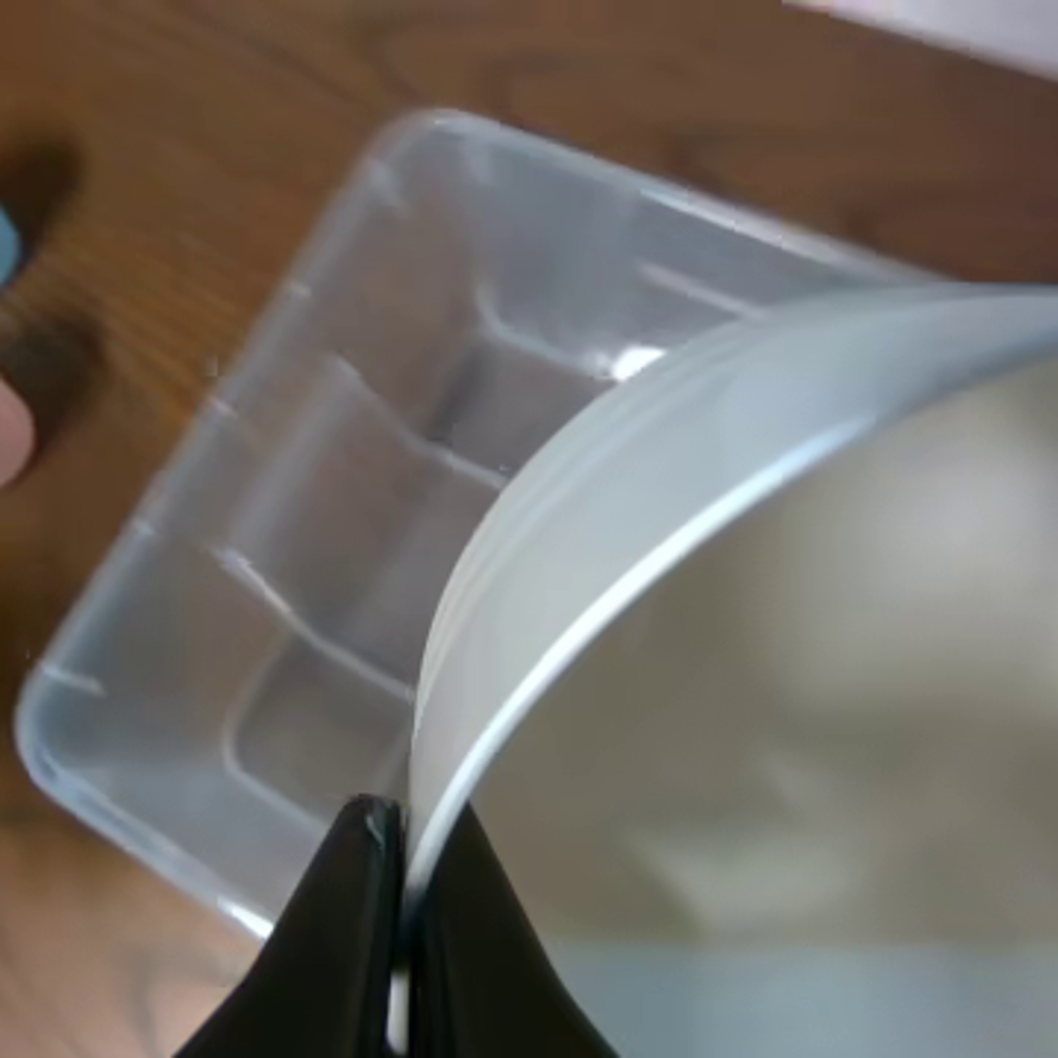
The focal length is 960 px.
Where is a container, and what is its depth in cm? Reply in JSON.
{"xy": [512, 268], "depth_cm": 40.7}
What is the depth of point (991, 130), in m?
0.438
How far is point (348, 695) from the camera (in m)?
0.425
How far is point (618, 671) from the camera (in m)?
0.145
